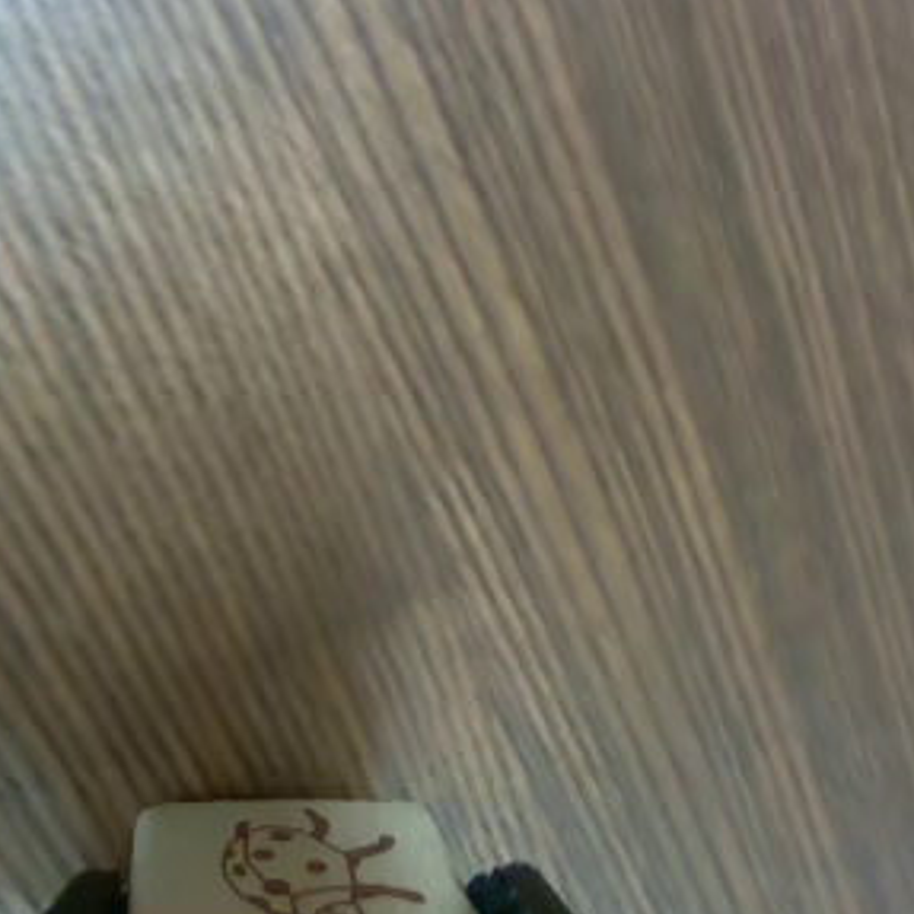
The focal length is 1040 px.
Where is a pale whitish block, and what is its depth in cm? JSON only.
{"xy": [297, 896], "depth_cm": 8.9}
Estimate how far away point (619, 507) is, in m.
0.11
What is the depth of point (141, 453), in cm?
9.5
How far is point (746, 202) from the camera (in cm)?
11.0
